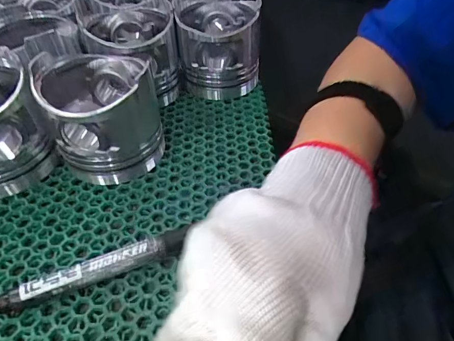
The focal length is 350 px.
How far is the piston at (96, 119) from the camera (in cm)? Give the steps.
Endpoints: (32, 95), (156, 95)
Actual size ≈ 10.7 cm
Size in the image = 156 − 32 = 124 px
Depth = focal length × actual size / size in the image = 350 × 10.7 / 124 = 30.2 cm
